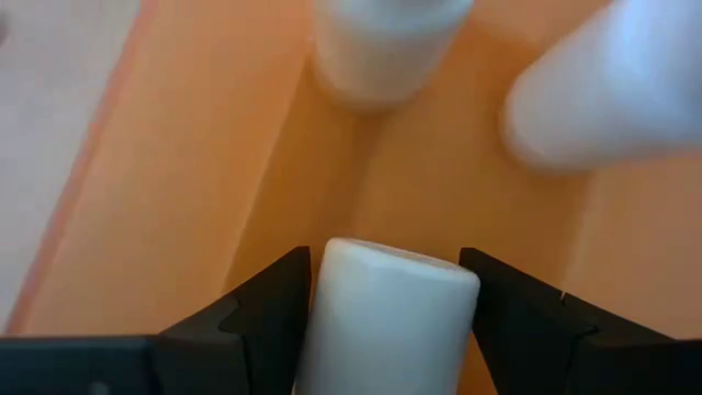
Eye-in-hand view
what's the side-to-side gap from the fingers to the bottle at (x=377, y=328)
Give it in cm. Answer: Left: 0.5 centimetres.
